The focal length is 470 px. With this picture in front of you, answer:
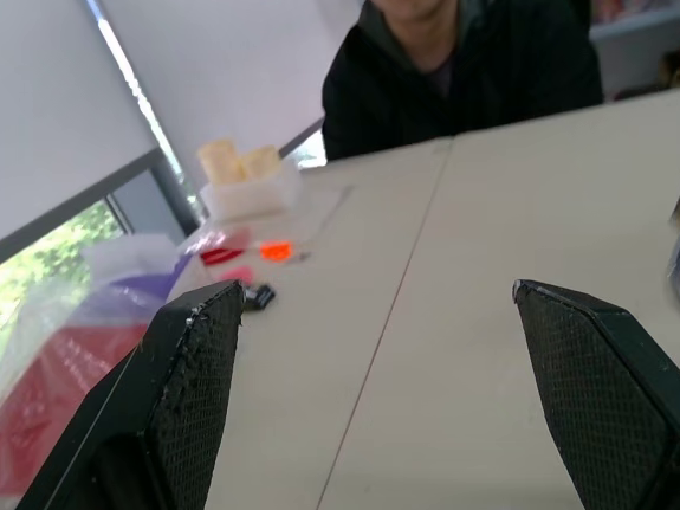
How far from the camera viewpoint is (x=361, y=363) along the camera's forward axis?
1.082ft

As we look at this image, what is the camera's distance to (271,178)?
0.649m

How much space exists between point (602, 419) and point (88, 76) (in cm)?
96.2

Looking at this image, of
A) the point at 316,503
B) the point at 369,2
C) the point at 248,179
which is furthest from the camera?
the point at 369,2

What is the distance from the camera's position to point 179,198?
971 mm

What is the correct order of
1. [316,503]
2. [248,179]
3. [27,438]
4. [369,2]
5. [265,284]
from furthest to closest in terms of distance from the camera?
[369,2], [248,179], [265,284], [27,438], [316,503]

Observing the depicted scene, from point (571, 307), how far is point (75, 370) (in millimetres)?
334

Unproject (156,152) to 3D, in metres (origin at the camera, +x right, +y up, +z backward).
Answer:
(-0.363, 0.204, -0.924)

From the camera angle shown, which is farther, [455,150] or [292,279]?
[455,150]

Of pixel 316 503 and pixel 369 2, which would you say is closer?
pixel 316 503

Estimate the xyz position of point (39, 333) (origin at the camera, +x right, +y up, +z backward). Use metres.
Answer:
(-0.235, -0.061, -0.360)

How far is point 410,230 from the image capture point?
490 mm

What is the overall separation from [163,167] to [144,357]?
0.955 metres

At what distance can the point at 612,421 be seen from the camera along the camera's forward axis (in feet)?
0.224

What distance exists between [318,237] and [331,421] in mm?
280

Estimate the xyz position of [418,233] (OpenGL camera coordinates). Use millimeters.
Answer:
(79, 21, -478)

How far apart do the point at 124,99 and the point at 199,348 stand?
37.58 inches

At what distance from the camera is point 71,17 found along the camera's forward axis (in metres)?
0.815

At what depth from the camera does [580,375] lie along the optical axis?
0.077 meters

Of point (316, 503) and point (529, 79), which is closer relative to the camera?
point (316, 503)

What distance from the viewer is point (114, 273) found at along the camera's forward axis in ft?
1.363

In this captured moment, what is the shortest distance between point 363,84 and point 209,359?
2.646 ft

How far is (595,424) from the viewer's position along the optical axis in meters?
0.072
